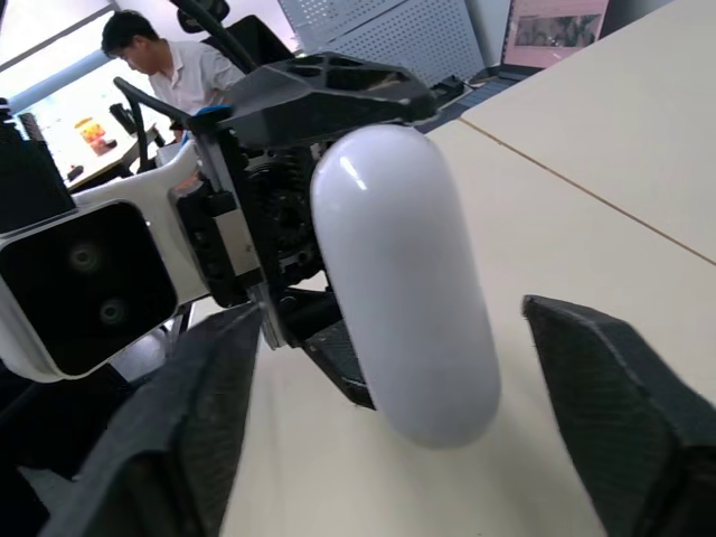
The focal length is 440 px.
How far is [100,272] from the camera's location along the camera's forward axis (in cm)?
13.3

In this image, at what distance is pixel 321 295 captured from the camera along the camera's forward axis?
0.15 metres

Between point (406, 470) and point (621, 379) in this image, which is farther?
point (406, 470)

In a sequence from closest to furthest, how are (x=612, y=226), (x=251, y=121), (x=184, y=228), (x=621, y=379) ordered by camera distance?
1. (x=621, y=379)
2. (x=251, y=121)
3. (x=184, y=228)
4. (x=612, y=226)

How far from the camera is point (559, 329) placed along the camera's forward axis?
0.08 m

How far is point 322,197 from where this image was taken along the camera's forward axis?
73 millimetres

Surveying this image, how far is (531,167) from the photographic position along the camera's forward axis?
422mm

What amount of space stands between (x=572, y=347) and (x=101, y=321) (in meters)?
0.13

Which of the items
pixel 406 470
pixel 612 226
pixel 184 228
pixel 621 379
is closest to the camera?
pixel 621 379

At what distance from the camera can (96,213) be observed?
131 mm

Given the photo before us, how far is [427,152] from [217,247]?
0.09 meters

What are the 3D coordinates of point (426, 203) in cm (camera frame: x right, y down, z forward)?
(1.1, -1.1, 6.8)

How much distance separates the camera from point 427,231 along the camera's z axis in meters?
0.07

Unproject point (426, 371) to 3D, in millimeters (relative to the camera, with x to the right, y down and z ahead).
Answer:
(11, 17, 73)

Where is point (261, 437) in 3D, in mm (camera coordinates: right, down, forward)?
(-67, 115, 298)

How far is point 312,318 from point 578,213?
0.917 feet

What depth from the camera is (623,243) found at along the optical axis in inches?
11.65

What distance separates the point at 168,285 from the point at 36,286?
1.49 inches

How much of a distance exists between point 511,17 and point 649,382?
47.66 inches

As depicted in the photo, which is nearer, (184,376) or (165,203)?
(184,376)

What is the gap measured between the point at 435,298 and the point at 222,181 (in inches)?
3.48

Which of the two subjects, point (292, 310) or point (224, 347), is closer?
point (224, 347)

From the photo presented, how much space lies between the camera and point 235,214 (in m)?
0.13
